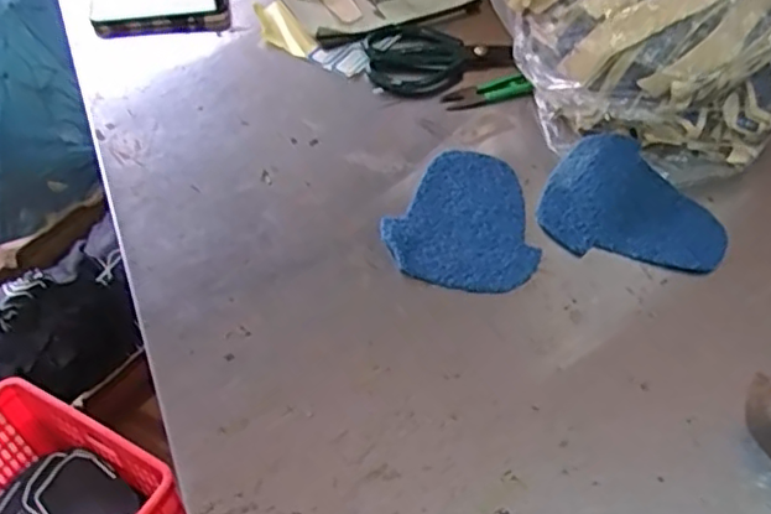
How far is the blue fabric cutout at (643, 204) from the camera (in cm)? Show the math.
Edges: (572, 147), (708, 273)
True span ~ 15.7 cm
Span in the image = sqrt((708 - 572)**2 + (273 - 147)**2) = 185 px
Focal length ~ 720 px
Distance = focal length * true span / span in the image = 720 * 15.7 / 185 = 61.1 cm
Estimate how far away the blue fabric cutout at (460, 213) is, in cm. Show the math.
Edges: (380, 223), (525, 223)
True span ~ 12.4 cm
Span in the image = 525 - 380 = 145 px
Distance = focal length * true span / span in the image = 720 * 12.4 / 145 = 61.6 cm
